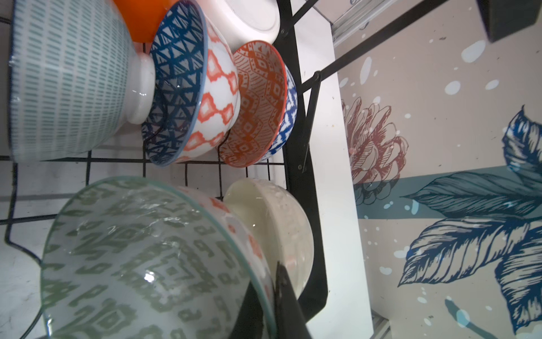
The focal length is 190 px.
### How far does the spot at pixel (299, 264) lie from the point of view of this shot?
5 inches.

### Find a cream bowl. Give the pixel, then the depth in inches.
(272, 223), 5 inches

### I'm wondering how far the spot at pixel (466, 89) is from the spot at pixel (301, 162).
14 inches.

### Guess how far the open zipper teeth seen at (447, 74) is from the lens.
Not visible.

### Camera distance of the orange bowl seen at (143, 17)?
6 inches.

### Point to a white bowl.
(246, 20)

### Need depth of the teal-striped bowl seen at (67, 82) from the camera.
3 inches.

